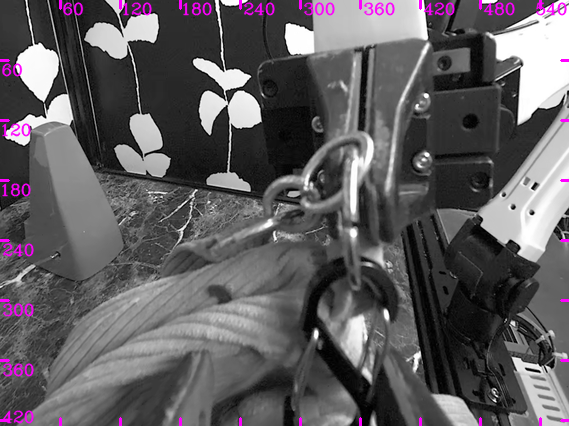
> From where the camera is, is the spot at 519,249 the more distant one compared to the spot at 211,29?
No.
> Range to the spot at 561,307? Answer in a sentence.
The spot at 561,307 sits 533 millimeters from the camera.
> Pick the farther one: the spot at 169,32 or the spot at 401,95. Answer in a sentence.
Between the spot at 169,32 and the spot at 401,95, the greater distance from the camera belongs to the spot at 169,32.
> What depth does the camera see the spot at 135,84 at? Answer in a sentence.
The image puts the spot at 135,84 at a depth of 732 millimeters.
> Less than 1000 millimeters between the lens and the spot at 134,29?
Yes.
